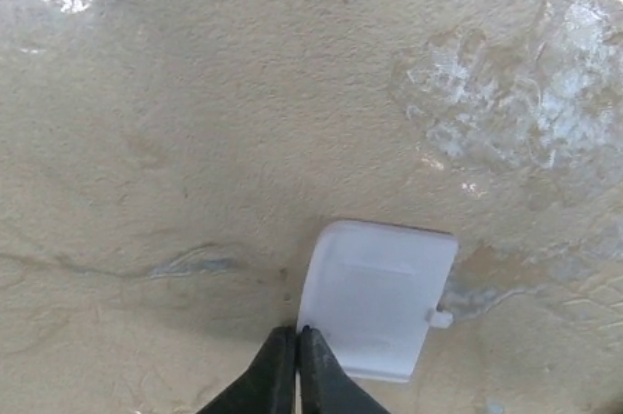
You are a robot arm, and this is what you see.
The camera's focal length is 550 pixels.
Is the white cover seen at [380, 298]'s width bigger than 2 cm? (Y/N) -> Y.
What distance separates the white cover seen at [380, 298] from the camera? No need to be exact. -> About 14 cm from the camera.
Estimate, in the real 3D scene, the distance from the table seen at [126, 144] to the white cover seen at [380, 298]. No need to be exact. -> Estimated: 7 cm.
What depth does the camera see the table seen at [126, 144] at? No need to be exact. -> 12 cm, roughly.
